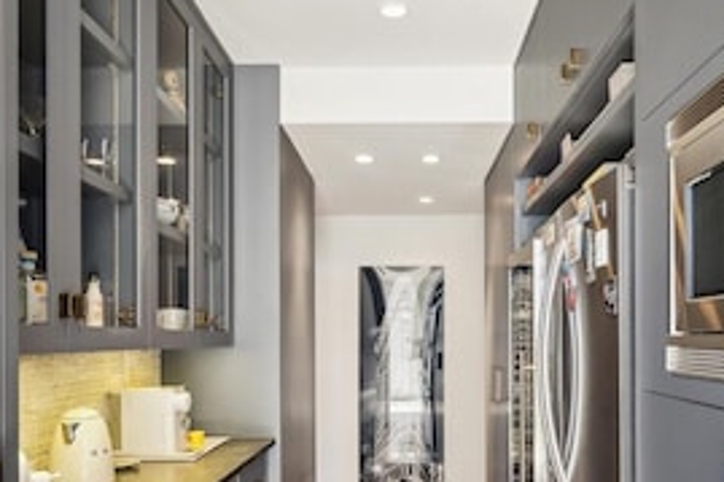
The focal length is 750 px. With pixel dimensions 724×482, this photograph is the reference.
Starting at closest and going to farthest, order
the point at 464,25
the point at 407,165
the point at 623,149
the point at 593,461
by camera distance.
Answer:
1. the point at 593,461
2. the point at 623,149
3. the point at 464,25
4. the point at 407,165

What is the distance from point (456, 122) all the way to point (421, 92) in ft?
0.67

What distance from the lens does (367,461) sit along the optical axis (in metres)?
4.80

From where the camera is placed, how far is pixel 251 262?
3.35 meters

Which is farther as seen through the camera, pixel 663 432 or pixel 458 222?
pixel 458 222

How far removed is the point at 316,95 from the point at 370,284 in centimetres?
180

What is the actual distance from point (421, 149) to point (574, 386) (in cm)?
204

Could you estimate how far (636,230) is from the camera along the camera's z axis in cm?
145

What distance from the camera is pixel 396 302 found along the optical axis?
16.0 ft

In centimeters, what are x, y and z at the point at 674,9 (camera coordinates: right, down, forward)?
(54, -39, 131)

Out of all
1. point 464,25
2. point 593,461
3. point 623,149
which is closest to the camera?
point 593,461

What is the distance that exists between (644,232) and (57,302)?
50.6 inches

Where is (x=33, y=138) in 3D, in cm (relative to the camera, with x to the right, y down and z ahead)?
(-70, -21, 169)

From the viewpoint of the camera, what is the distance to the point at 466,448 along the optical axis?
4785mm

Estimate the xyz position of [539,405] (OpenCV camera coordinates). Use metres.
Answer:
(0.54, 0.50, 2.19)

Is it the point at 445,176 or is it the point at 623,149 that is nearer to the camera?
the point at 623,149

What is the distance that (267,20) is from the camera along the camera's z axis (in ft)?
9.78

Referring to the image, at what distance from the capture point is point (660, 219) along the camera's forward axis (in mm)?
1322

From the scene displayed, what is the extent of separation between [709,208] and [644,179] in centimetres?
33

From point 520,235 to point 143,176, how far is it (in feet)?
5.00

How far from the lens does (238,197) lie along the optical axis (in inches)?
133

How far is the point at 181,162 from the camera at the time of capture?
2.81 m

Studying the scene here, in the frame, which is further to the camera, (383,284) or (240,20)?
(383,284)
